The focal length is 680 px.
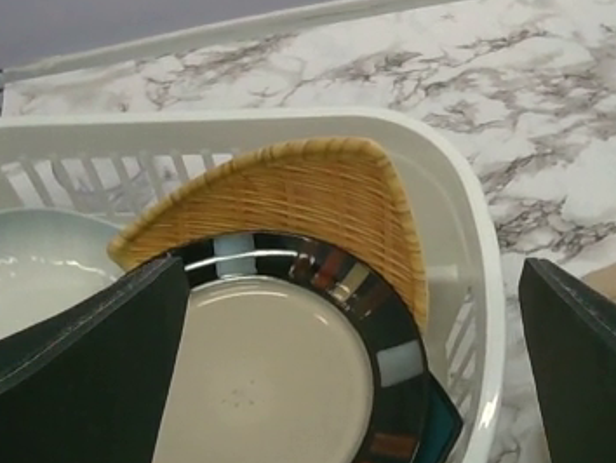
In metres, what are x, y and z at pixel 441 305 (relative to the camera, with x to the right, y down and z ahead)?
(0.092, 0.050, 0.464)

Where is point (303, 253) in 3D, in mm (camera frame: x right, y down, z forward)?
(-2, 14, 458)

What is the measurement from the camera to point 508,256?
1.883 feet

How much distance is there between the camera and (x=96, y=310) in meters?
0.12

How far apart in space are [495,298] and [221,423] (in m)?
0.17

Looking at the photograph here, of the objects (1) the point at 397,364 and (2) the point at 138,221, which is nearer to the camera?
(1) the point at 397,364

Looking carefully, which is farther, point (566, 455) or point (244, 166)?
point (244, 166)

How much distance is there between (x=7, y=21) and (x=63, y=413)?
2.417 ft

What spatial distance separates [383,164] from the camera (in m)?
0.38

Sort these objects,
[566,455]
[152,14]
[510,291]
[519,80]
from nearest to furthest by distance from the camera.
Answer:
1. [566,455]
2. [510,291]
3. [519,80]
4. [152,14]

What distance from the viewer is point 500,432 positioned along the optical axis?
50.0cm

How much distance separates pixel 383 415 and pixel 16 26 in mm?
593

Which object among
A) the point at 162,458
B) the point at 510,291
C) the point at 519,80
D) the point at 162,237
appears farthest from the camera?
the point at 519,80

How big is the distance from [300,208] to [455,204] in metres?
0.10

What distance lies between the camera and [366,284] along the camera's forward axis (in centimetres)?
43.8

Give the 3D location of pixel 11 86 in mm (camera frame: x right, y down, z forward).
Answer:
(-314, -156, 748)

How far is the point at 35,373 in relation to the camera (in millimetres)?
91

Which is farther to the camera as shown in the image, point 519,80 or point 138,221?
point 519,80

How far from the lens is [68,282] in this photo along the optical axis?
1.721 feet

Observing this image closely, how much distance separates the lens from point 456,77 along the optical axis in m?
0.69

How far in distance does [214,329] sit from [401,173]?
0.16 metres

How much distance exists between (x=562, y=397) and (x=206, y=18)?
727mm

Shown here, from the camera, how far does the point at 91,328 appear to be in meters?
0.11
